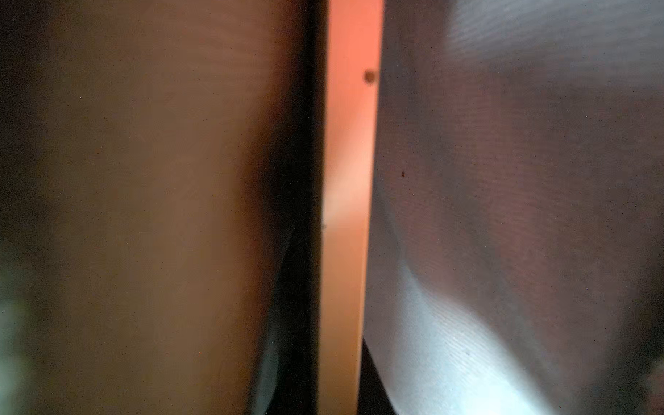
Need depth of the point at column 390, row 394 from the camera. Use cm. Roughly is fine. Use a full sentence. The point at column 390, row 394 is at a depth of 20 centimetres.
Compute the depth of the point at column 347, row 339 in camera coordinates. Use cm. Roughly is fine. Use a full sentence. Measured from the camera, the point at column 347, row 339 is 6 centimetres away.
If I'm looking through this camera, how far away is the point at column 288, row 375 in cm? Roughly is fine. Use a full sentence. The depth of the point at column 288, row 375 is 7 centimetres.
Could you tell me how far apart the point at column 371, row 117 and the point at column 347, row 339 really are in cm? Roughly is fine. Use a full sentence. A string stretched from the point at column 371, row 117 to the point at column 347, row 339 would measure 5 centimetres.
